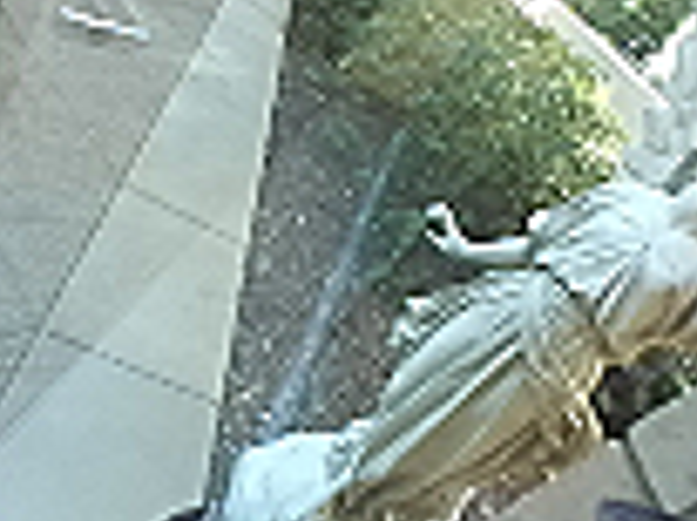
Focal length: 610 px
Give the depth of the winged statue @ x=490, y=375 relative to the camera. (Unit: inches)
35.8 in
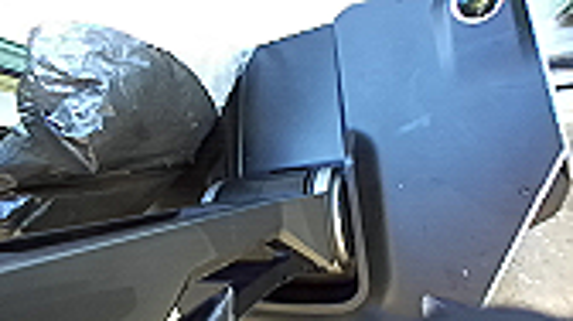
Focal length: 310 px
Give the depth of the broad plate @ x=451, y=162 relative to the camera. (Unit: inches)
14.6 in
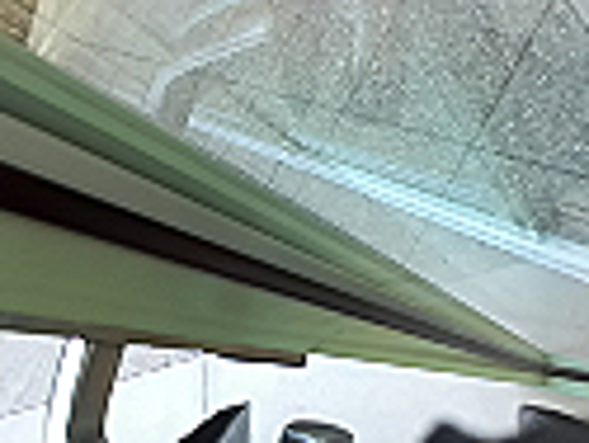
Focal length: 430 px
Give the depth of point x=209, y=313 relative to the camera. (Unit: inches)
7.3 in
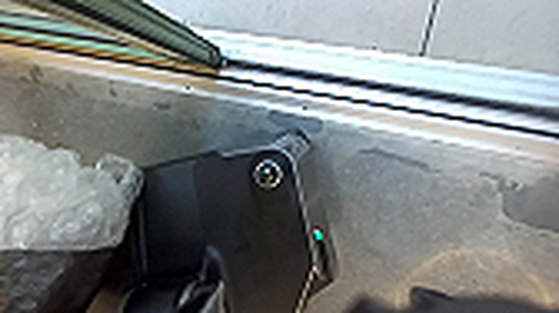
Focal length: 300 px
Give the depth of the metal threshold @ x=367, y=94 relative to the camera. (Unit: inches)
30.3 in
